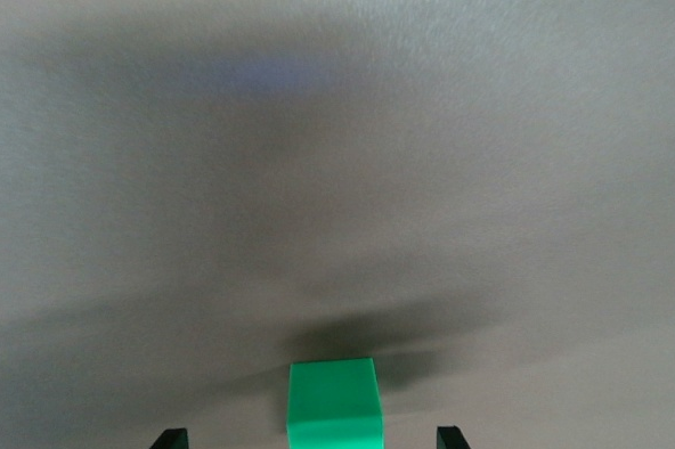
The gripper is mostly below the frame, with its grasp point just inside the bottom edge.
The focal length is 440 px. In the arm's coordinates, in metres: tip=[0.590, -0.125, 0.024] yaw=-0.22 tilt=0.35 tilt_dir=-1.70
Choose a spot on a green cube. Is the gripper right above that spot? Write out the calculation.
Green cube: pixel (336, 425)
Spot straight below the gripper: (313, 435)
Error right in the picture ≈ 0.009 m
Error up in the picture ≈ 0.008 m
Picture right, in the arm's axes = (cos(yaw), sin(yaw)) = (cos(-0.22), sin(-0.22)) = (0.976, -0.218)
Picture up, in the arm's axes = (-sin(yaw), cos(yaw)) = (0.218, 0.976)
Move = error right × picture right + error up × picture up = 0.009 × (0.976, -0.218) + 0.008 × (0.218, 0.976) = (0.011, 0.006) m
Target = tip + move = (0.590, -0.125) + (0.011, 0.006) = (0.601, -0.119) m
Length of the move = √(0.011² + 0.006²) = 0.013 m
Lined up (within 0.02 m)? 0.013 < 0.02, so yes
